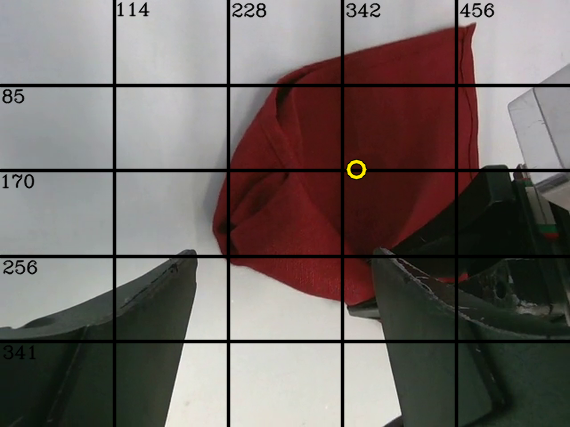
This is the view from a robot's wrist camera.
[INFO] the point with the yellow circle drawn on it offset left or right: 50 mm right
